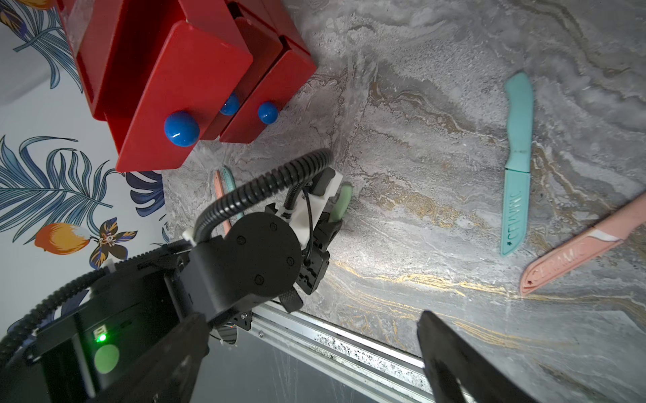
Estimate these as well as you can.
Side of the teal knife @ 516,86 with respect to the end effector: left or right?
That's right.
how far do the fingers have to go forward to get to the teal knife @ 516,86
I'd say 18.2cm.
What is the vertical displacement of the teal knife @ 516,86 from the gripper axis in the gripper's own frame?
Moving 8.0cm up aligns it.
